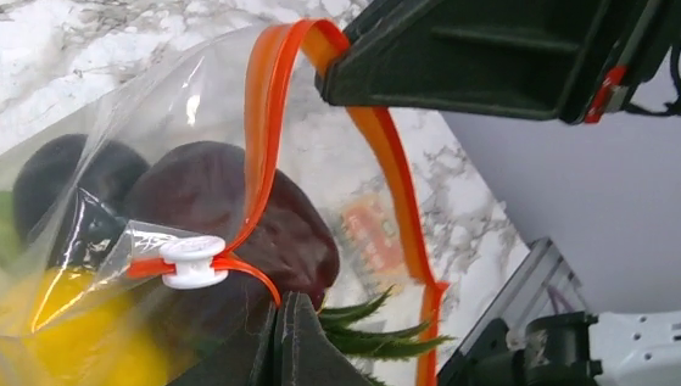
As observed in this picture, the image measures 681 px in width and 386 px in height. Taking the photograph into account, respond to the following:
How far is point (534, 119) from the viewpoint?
7.24 inches

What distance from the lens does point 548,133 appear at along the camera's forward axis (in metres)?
0.739

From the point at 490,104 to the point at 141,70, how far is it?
15.03 inches

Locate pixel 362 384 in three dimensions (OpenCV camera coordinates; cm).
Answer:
(0.3, 3.1, 8.3)

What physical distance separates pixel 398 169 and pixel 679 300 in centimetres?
69.8

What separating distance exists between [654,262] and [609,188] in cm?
11.8

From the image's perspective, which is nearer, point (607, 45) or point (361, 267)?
point (607, 45)

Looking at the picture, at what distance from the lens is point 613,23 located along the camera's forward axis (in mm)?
168

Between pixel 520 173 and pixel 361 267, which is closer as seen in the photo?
pixel 361 267

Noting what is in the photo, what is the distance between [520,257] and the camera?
2.439 ft

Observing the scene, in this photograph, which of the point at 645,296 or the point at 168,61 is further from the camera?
the point at 645,296

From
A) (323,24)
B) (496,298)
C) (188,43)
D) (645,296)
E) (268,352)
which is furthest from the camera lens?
(645,296)

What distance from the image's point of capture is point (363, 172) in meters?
0.610

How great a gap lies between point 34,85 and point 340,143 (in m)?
0.313

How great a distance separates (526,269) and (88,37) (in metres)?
0.600

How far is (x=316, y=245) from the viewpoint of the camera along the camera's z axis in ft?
0.642

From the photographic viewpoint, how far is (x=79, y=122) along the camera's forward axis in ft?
1.348

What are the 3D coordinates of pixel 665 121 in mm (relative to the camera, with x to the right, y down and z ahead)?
(385, -84, 657)

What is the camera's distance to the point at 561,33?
0.575ft

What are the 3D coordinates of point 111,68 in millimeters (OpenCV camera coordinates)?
(-200, -108, 456)

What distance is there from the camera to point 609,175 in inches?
28.11

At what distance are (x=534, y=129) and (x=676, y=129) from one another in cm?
16.3

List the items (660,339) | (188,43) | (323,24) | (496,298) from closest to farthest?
(323,24) → (660,339) → (188,43) → (496,298)
